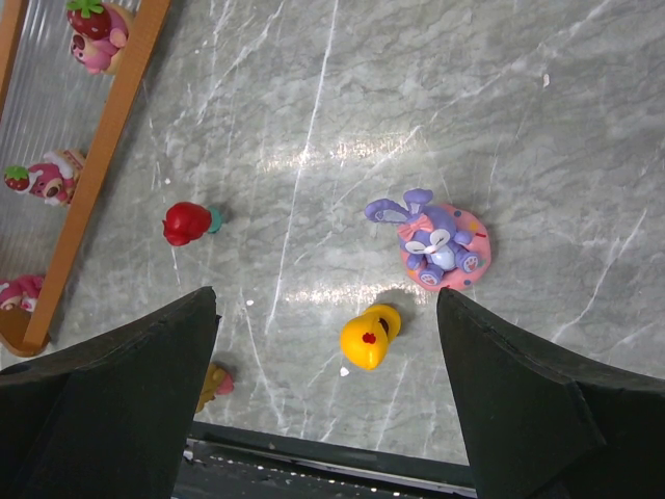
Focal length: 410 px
Compute the depth of the spot at column 77, row 429 in camera coordinates. Use a full sentence. Answer: From the lens, the spot at column 77, row 429 is about 7 centimeters away.
Now find how far the spot at column 58, row 162 is from the spot at column 84, row 269. Use a full sentence. Answer: The distance of the spot at column 84, row 269 from the spot at column 58, row 162 is about 13 centimeters.
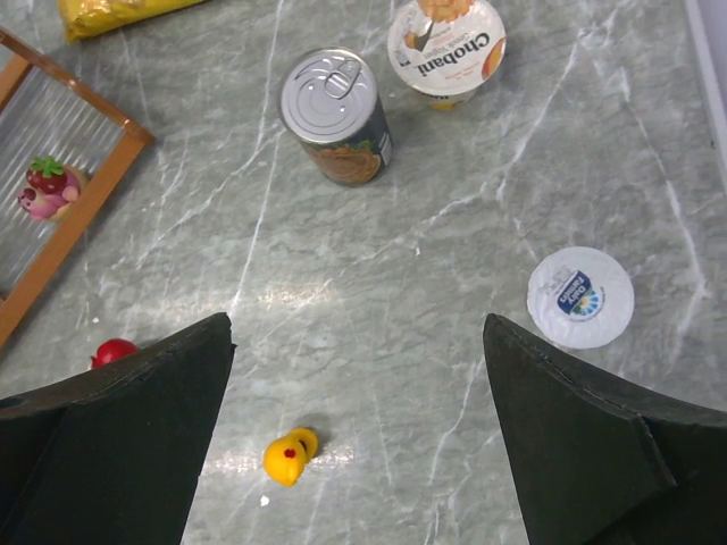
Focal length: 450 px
Compute the depth of the spot at column 411, row 372 in camera coordinates. Use a full sentence. Answer: From the lens, the spot at column 411, row 372 is about 39 centimeters away.
Now find how far the spot at column 552, row 150 is from the spot at column 411, row 372. Use a full sentence. Answer: The distance of the spot at column 411, row 372 from the spot at column 552, row 150 is about 23 centimeters.
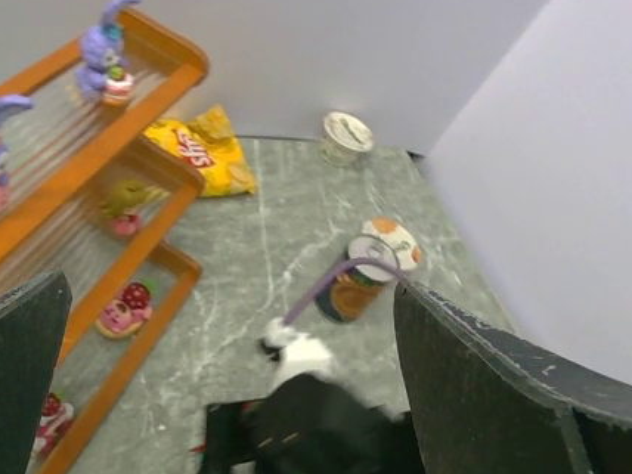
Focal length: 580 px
Compute the depth of the spot at column 120, row 42 in camera coordinates. Use a full sentence. Answer: From the lens, the spot at column 120, row 42 is about 43 centimeters away.
Now find how far the spot at column 424, row 39 is from the spot at column 485, row 149. Use a full sentence. Answer: The distance of the spot at column 485, row 149 from the spot at column 424, row 39 is about 24 centimeters.
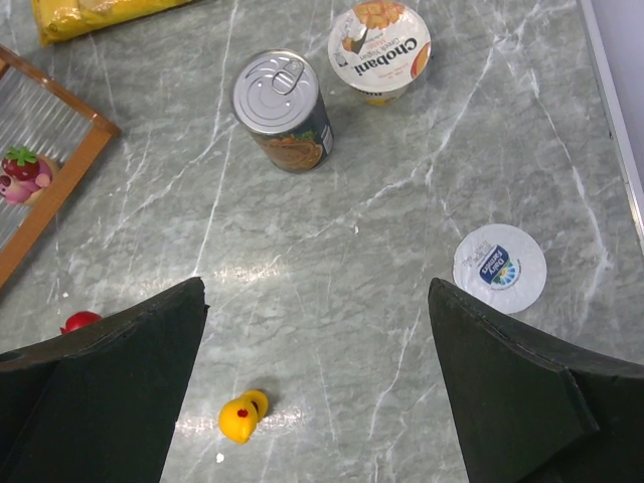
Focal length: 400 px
Compute the depth of the spot at column 414, row 46 in camera coordinates. Use a full sentence. Answer: From the lens, the spot at column 414, row 46 is about 37 centimeters away.
Now find how far the spot at column 305, row 107 is from the spot at column 40, row 439. Use a full sentence. Answer: The distance of the spot at column 40, row 439 from the spot at column 305, row 107 is about 29 centimeters.
